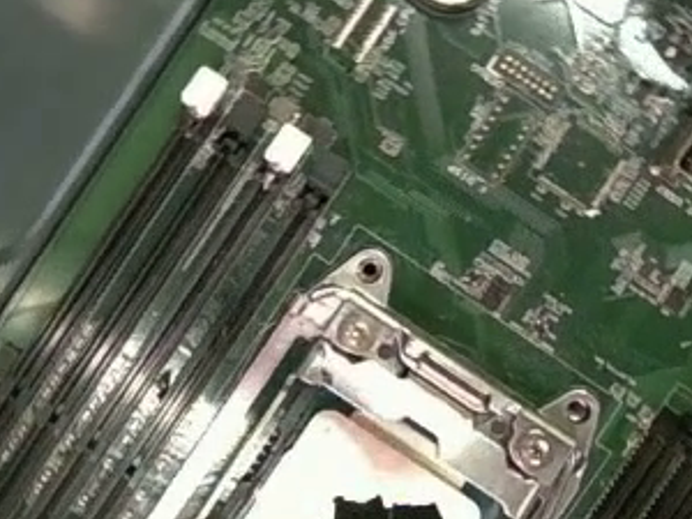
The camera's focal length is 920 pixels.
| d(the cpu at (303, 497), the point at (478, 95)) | 10 centimeters |
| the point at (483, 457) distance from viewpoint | 20 centimeters |
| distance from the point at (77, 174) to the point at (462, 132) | 9 centimeters |
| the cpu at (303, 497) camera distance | 20 centimeters |
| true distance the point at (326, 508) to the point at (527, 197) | 8 centimeters |
